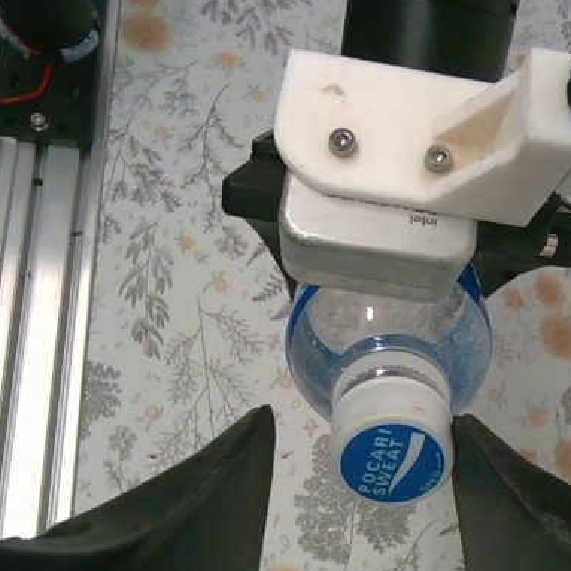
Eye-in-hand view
- Is the white cap near [392, 449] more than 0.04 m wide?
- Nope.
- For the white cap near [392, 449] to reach the location of the bottle near [383, 367], what distances along the camera's left/right, up/down and forward/back are needed? Answer in meters. No need to be exact.
- 0.00 m to the left; 0.02 m up; 0.01 m forward.
